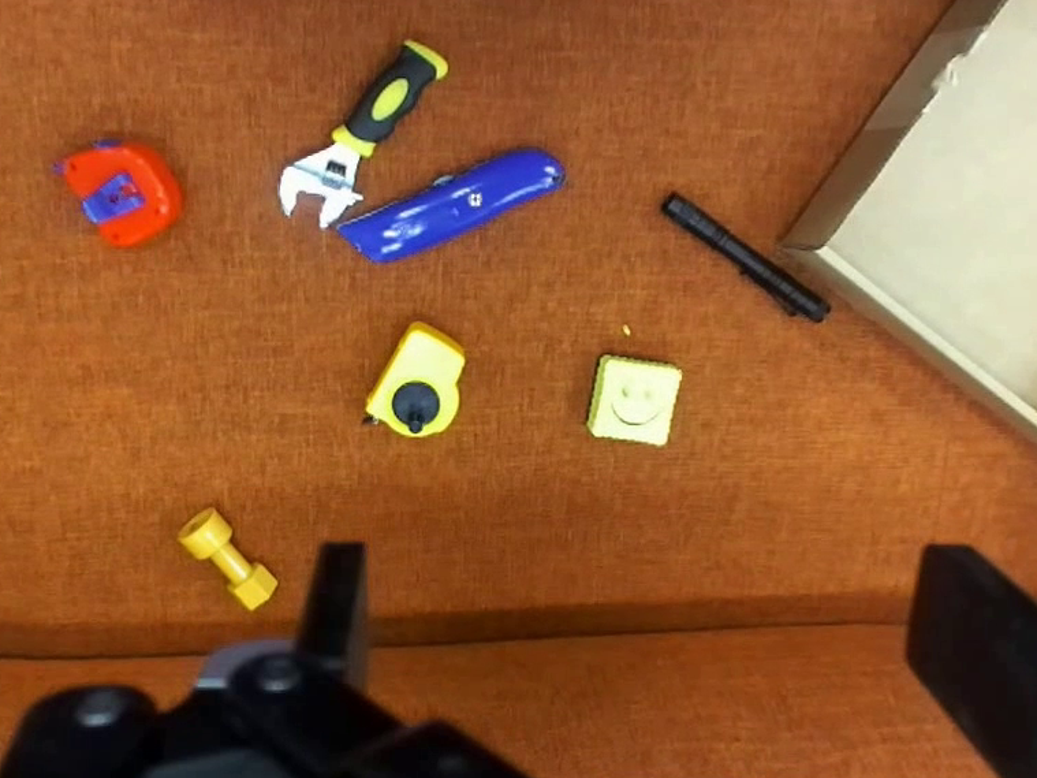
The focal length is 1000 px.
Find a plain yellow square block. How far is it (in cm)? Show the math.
Pixel: (633, 399)
Edges: (592, 394), (674, 408)
Size in the image = √((674 - 592)² + (408 - 394)²) = 83 px
Physical size ≈ 5.5 cm
Distance from the camera = focal length × physical size / size in the image = 1000 × 5.5 / 83 = 66.3 cm
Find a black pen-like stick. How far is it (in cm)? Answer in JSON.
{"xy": [743, 257], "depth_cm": 62.9}
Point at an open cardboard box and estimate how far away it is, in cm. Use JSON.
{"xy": [1022, 209], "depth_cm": 64.9}
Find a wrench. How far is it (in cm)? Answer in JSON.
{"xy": [364, 134], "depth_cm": 57.8}
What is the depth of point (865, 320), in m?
0.664
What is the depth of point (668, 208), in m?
0.621
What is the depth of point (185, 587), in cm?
66.1
